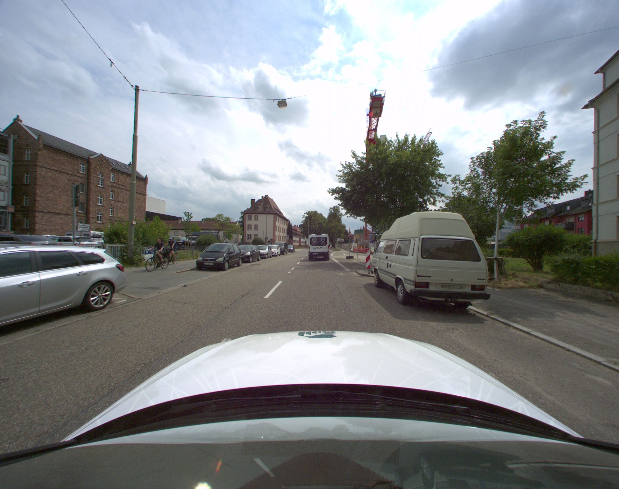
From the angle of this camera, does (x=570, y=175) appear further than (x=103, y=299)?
Yes

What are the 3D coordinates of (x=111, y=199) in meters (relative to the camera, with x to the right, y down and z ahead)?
(-46.01, -9.71, 52.57)

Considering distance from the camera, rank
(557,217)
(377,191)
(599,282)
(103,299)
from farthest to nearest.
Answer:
(557,217) > (377,191) > (599,282) > (103,299)

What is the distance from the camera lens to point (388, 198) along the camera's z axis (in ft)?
60.9

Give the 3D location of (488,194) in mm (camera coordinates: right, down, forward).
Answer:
(7721, -2147, 10235)

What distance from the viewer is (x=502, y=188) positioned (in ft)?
28.7

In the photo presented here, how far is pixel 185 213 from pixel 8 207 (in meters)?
36.0

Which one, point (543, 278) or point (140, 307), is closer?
point (140, 307)

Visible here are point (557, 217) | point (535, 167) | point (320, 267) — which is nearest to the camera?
point (535, 167)

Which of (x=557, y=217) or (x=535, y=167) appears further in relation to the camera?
(x=557, y=217)

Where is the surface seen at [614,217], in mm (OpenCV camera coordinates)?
(22466, -1880, 17286)

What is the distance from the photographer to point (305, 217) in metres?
78.0

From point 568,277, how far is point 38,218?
211ft

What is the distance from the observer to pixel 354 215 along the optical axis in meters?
20.9

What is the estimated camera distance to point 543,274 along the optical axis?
973cm

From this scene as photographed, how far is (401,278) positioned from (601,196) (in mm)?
24596

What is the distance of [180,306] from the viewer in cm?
589

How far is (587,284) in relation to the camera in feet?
23.5

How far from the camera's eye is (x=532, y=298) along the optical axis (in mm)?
6961

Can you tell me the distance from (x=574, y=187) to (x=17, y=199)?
6759 centimetres

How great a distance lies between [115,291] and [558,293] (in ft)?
42.9

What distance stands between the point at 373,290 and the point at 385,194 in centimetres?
1193

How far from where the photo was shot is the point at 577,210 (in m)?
48.7
